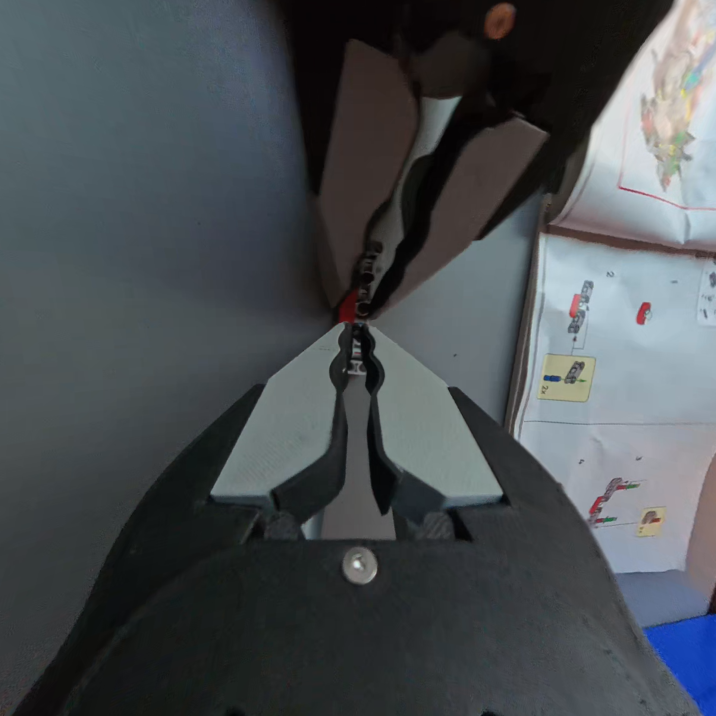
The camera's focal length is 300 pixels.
[INFO] the spot at pixel (23, 492) depth from viewpoint (cm): 15
[INFO] the spot at pixel (616, 492) depth estimate (cm): 23
[INFO] the spot at pixel (16, 467) depth estimate (cm): 15
[INFO] proximity winner the spot at pixel (512, 175) vs the spot at pixel (143, 452): spot at pixel (512, 175)
